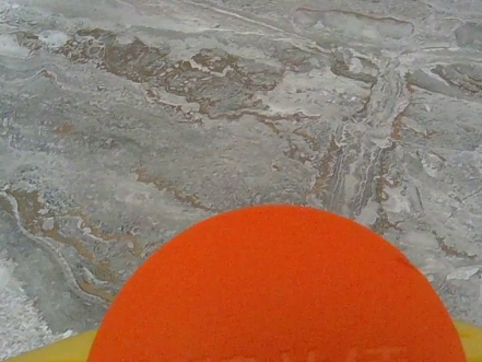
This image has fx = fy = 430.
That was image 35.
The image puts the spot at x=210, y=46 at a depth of 9 in.
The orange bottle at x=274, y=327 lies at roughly 2 in from the camera.
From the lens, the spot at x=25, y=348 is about 6 in away.
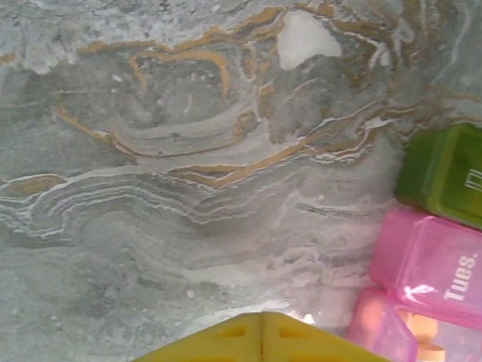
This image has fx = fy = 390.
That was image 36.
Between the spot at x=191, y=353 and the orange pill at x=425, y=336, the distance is 3 in.
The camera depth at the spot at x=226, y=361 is 3 in.
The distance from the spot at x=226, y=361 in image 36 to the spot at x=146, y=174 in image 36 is 3 in.
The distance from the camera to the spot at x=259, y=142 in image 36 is 5 in.
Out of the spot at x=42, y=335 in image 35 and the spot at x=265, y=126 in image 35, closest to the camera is the spot at x=42, y=335 in image 35.
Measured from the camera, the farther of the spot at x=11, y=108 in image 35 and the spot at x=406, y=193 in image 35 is the spot at x=11, y=108 in image 35.
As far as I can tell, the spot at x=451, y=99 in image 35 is 8 in from the camera.
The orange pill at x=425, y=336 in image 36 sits 5 in from the camera.
